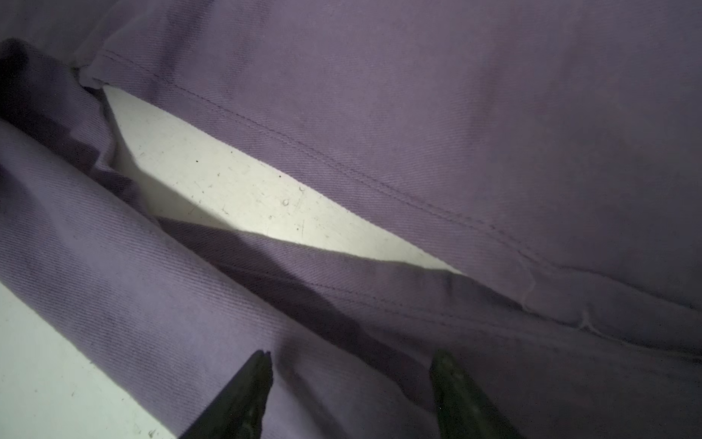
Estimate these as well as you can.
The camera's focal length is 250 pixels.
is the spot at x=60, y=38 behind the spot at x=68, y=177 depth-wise Yes.
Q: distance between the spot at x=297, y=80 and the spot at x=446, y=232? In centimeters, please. Approximately 11.4 centimeters.
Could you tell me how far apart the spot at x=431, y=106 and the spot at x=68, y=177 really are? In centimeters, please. It's about 20.1 centimeters.
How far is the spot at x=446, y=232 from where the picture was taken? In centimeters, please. Estimated at 12.1 centimeters.
